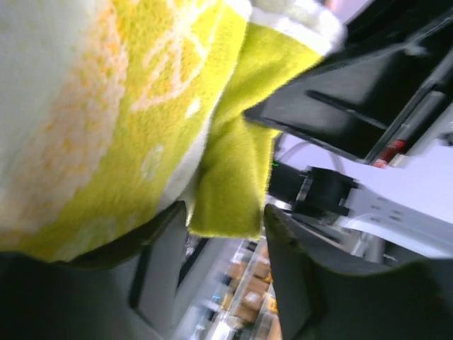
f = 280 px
lateral correction for the yellow towel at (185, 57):
Left.
